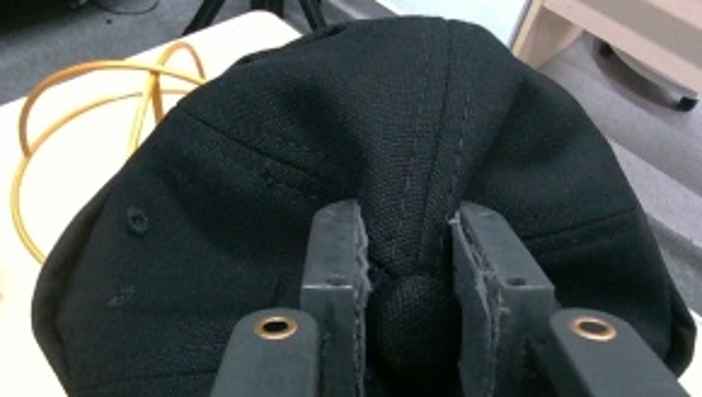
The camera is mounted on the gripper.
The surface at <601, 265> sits 12.5 cm from the camera.
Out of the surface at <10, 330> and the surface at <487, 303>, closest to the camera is the surface at <487, 303>.
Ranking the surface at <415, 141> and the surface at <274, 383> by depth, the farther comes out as the surface at <415, 141>.
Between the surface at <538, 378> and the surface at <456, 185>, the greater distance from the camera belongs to the surface at <456, 185>.
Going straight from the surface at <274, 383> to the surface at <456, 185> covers 6.6 cm.
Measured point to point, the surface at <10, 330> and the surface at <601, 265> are 44.8 cm apart.
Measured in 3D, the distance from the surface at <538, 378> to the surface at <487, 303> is 1.4 cm.
